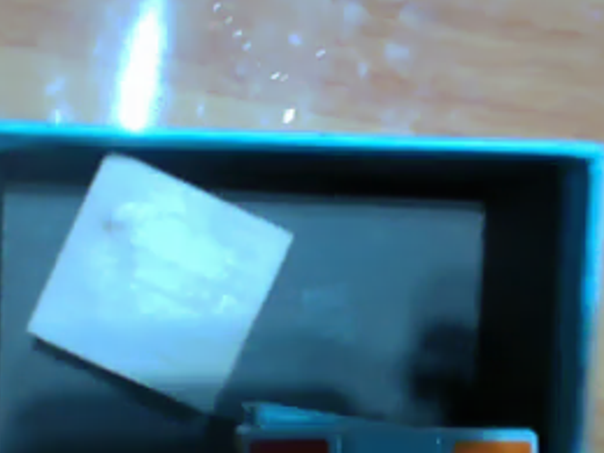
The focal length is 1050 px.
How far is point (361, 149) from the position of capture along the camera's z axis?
9.71 inches

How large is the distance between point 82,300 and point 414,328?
0.365ft

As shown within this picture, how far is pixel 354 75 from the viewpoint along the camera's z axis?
0.31 m

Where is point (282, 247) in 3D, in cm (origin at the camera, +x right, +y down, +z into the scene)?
(-0.5, 0.5, 25.2)

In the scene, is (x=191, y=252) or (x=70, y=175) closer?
(x=191, y=252)

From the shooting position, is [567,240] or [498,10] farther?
[498,10]

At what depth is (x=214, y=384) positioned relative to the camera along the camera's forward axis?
247 millimetres

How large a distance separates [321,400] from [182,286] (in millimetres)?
81

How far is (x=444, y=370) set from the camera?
0.32 metres

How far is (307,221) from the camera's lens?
1.009ft

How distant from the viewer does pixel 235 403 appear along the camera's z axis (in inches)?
11.99

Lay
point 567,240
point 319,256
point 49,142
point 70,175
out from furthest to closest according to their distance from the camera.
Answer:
point 319,256 → point 70,175 → point 567,240 → point 49,142

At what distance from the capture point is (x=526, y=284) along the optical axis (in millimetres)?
283

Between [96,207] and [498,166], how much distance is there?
100 millimetres

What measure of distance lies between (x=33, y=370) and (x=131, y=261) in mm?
70

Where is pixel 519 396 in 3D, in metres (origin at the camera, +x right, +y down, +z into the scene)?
(0.057, 0.045, 0.284)

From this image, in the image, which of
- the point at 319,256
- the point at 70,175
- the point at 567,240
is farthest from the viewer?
the point at 319,256

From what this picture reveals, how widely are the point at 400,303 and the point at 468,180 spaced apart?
42 mm

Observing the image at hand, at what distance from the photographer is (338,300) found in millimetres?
309

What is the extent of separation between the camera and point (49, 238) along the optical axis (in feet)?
0.96

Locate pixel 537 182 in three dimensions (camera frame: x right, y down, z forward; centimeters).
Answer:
(6.0, -1.1, 27.8)

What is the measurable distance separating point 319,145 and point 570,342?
0.251 ft

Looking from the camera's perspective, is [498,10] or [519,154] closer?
[519,154]
